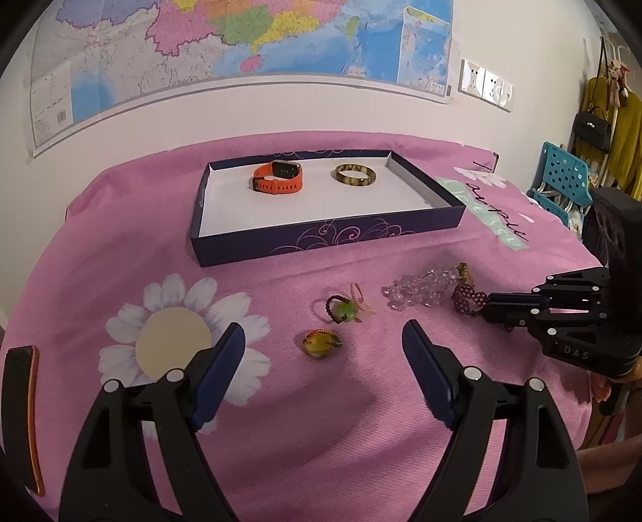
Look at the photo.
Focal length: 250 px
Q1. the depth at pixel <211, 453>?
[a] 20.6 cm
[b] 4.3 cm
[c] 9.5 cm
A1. c

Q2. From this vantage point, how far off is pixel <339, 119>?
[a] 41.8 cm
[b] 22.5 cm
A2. a

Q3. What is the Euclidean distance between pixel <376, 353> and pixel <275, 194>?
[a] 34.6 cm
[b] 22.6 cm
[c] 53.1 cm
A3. b

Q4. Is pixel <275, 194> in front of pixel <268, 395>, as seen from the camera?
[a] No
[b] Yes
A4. a

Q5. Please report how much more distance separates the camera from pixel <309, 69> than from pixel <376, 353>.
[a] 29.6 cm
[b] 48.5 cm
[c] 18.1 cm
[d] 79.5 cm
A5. c

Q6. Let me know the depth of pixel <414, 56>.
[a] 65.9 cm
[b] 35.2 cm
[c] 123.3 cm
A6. b

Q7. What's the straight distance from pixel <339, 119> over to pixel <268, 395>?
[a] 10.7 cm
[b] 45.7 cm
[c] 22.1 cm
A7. b

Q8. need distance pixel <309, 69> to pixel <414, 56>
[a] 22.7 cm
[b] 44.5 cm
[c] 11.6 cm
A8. a

